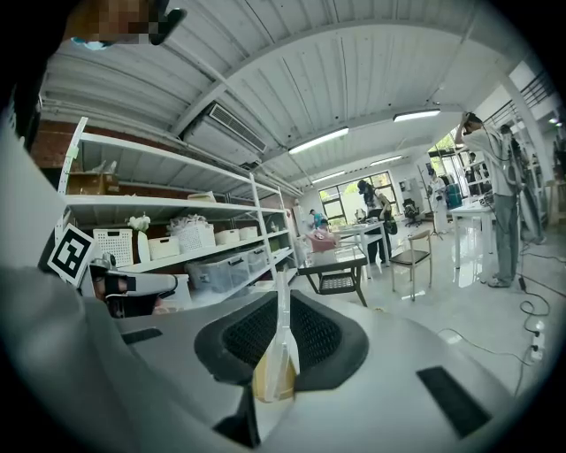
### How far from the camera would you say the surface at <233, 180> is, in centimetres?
170.4 cm

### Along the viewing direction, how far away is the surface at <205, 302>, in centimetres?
91.8 cm

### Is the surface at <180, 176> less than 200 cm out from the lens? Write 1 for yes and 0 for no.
1

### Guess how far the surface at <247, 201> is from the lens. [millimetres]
2685 mm

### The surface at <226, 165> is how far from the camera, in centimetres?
223.9 cm

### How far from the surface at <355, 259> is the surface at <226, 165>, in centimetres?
248.5 cm

